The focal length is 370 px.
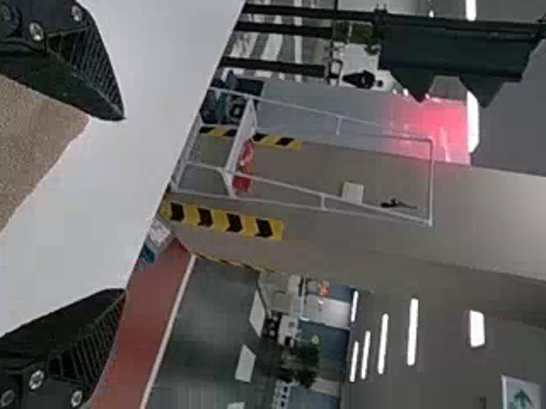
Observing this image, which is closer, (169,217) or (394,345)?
(169,217)

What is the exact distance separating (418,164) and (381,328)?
7099 mm

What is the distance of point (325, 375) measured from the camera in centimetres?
1239.8

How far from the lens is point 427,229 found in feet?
7.051

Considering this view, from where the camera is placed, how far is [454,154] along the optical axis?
2.436m

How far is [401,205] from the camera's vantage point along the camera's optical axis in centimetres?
211.8

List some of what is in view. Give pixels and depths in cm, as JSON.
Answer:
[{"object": "towel", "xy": [9, 154], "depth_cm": 27.4}]

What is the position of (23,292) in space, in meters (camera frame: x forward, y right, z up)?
(0.332, -0.229, -0.080)

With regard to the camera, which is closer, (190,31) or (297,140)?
(190,31)

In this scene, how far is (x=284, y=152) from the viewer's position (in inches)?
97.38

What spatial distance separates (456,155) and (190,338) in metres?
2.721

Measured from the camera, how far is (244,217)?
7.434 feet

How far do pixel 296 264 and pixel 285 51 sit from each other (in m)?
3.804

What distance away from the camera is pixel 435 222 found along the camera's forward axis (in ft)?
7.110

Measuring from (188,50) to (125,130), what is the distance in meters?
0.215

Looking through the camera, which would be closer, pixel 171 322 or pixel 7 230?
pixel 7 230

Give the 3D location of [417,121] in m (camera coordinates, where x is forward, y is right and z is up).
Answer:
(2.506, 0.970, 0.559)

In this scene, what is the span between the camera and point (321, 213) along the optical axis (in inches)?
88.32
